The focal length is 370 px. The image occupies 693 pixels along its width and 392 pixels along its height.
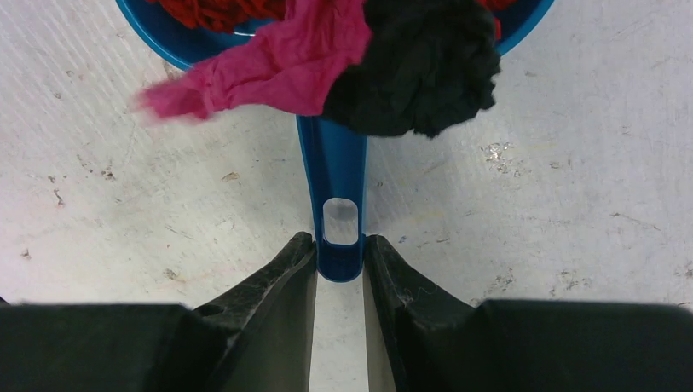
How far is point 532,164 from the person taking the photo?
5.39 inches

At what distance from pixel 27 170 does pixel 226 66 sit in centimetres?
12.2

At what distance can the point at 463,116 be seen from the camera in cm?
8.0

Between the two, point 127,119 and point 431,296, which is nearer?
point 431,296

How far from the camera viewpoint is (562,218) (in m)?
0.148

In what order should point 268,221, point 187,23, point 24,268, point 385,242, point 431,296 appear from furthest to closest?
point 24,268 > point 268,221 > point 385,242 > point 187,23 > point 431,296

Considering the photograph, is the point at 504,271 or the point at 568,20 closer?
the point at 568,20

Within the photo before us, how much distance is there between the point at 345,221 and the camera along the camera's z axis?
0.148 meters

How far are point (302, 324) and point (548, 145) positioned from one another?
10.5cm

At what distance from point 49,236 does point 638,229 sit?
0.256 metres

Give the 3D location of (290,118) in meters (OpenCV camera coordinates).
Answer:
(-0.020, -0.028, 0.133)

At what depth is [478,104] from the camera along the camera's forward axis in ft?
0.257

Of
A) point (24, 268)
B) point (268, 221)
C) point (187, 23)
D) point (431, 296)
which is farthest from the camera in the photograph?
point (24, 268)

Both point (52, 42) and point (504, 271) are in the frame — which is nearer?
point (52, 42)

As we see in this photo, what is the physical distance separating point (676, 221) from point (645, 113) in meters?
0.052

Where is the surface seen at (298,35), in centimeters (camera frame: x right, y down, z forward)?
(-1.1, -3.6, 8.3)

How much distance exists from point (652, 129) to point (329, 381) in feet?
0.635

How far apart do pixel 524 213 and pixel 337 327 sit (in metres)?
0.105

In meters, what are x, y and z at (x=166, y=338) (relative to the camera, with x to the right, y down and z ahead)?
(-0.017, 0.014, 0.035)

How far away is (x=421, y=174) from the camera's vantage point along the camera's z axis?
0.141 metres

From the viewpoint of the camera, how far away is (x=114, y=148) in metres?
0.144

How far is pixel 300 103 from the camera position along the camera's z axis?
0.284ft

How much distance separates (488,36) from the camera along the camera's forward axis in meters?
0.075
